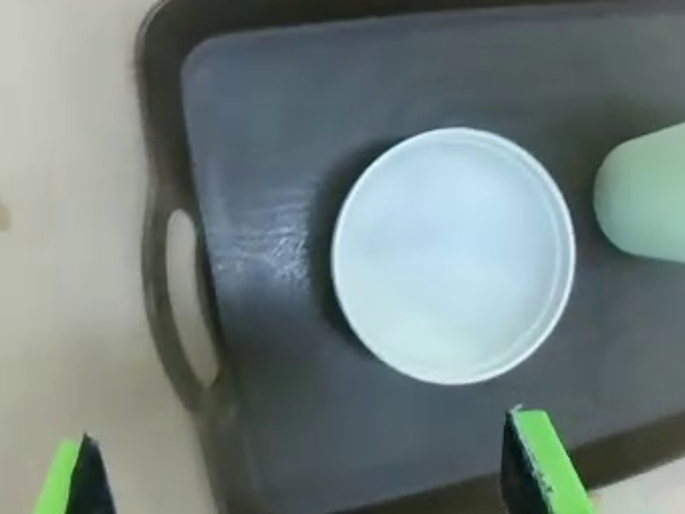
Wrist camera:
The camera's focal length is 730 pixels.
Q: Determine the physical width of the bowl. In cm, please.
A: 11.4 centimeters.
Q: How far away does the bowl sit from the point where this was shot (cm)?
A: 33.5 centimeters.
